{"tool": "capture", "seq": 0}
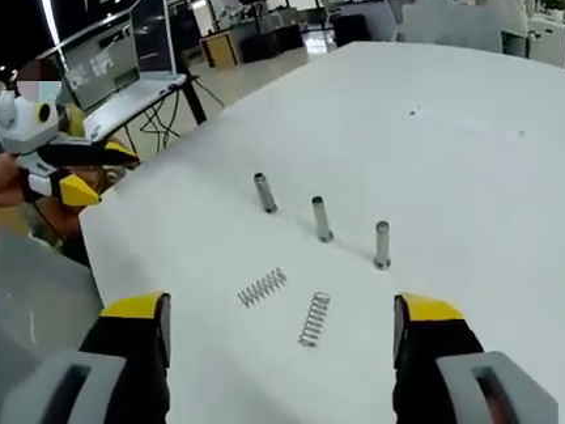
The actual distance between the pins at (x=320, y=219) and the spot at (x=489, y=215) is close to 205 mm.
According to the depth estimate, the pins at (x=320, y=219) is 288 mm from the camera.
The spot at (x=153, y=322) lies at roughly 72 mm from the camera.
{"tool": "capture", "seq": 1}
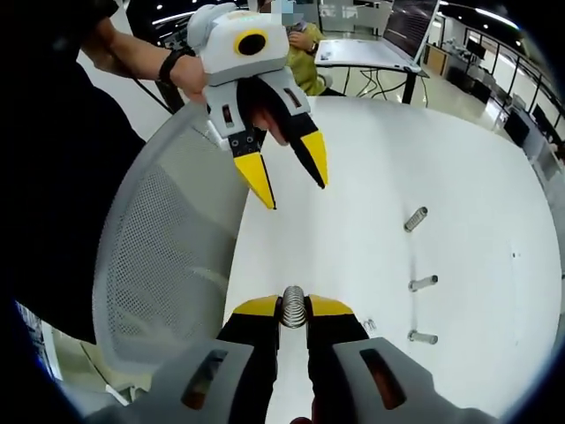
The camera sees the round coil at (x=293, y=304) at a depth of 108 mm.
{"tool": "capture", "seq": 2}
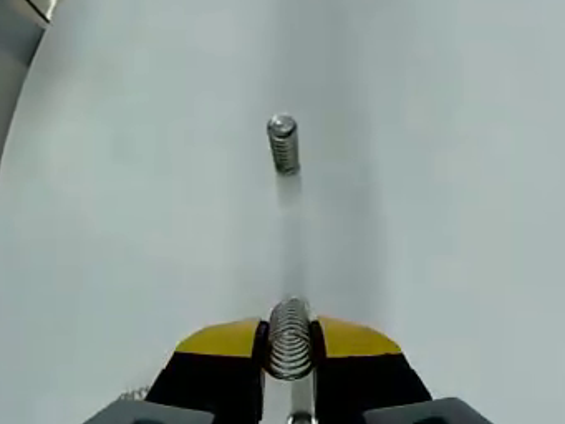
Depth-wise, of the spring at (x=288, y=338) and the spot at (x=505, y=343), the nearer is the spring at (x=288, y=338).
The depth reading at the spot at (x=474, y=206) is 213 mm.
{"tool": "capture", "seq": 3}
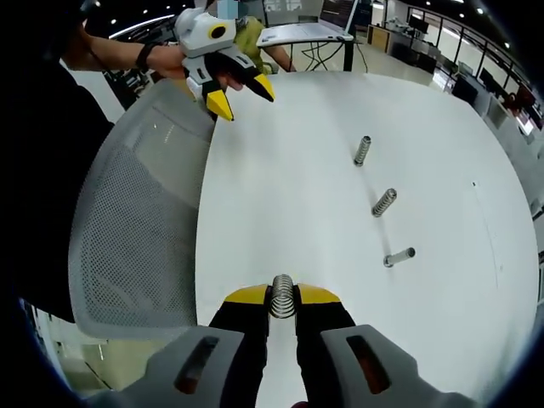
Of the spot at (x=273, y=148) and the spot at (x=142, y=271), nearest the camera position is the spot at (x=142, y=271).
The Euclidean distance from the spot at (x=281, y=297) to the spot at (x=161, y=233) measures 263 mm.
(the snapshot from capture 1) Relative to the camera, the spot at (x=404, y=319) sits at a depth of 191 mm.
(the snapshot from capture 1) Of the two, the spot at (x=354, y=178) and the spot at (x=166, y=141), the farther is the spot at (x=354, y=178).
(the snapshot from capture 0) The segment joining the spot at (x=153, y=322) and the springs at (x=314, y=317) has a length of 200 mm.
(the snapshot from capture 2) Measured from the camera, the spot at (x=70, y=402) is 193 mm away.
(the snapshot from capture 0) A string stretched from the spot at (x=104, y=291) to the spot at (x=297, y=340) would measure 289 mm.
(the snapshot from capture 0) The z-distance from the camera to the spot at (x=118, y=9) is 3856 mm.
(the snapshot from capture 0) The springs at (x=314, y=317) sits 248 mm from the camera.
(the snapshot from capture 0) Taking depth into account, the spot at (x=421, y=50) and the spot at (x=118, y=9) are 6152 mm apart.
